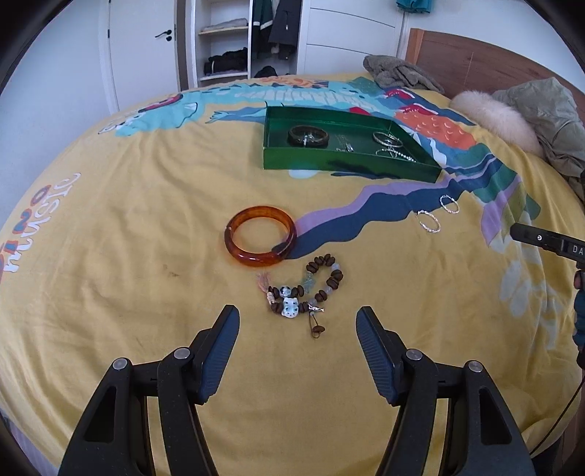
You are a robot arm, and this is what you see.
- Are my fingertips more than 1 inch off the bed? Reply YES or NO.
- YES
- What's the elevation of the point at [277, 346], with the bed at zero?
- Relative to the bed, the height of the point at [277, 346] is 0.0 inches.
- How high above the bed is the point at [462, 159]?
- The point at [462, 159] is 0.9 inches above the bed.
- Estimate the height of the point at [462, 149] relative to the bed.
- Measured up from the bed, the point at [462, 149] is at 1.4 inches.
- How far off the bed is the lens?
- The lens's height over the bed is 6.9 inches.
